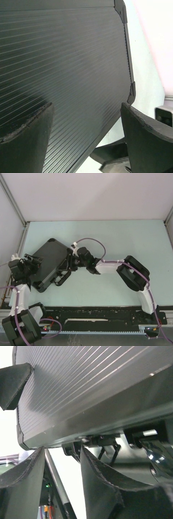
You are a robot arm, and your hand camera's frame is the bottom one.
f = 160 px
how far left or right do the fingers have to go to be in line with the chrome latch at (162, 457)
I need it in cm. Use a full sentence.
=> The left/right gap between the gripper fingers and the chrome latch at (162, 457) measures 8.1 cm to the right.
